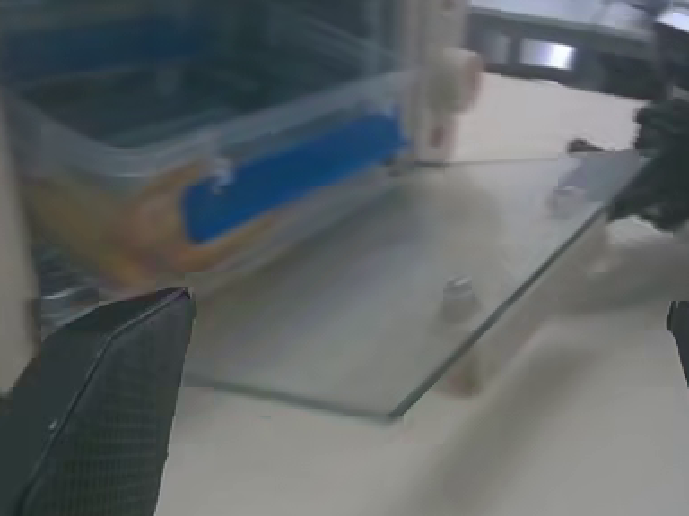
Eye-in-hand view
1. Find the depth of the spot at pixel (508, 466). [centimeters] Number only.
24.7
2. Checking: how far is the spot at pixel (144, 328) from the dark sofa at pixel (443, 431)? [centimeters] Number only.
dark sofa not visible
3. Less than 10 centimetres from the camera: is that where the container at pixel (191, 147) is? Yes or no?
no
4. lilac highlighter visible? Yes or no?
no
